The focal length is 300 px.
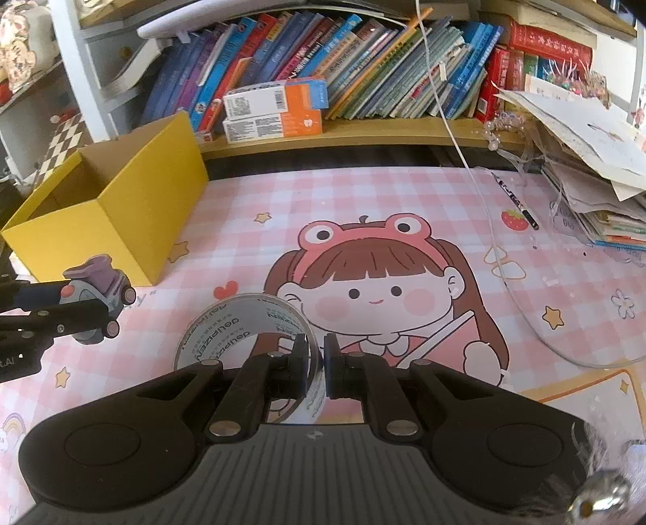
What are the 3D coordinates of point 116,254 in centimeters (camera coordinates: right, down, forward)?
(-19.7, -1.5, 25.5)

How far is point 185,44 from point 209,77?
0.077m

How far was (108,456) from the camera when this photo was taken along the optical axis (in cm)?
3.9

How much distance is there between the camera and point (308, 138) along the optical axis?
40.1 cm

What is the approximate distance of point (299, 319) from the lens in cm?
14.0

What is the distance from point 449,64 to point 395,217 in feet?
0.943

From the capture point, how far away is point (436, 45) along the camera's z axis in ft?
1.088

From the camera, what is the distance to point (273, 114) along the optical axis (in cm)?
38.6

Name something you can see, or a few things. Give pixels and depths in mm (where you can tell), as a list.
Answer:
- white cable [490,224]
- clear tape roll [246,347]
- pencil [517,202]: 318 mm

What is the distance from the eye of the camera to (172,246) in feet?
1.088

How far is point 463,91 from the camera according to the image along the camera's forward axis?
380 mm

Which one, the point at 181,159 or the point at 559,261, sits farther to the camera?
the point at 181,159

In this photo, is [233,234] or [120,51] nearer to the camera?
[233,234]

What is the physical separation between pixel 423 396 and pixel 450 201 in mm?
319

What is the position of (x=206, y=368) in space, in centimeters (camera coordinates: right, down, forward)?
(-3.2, 3.0, 8.4)

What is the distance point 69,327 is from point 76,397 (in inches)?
6.10

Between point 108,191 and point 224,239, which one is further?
point 224,239

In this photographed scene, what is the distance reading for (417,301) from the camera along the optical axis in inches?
9.67
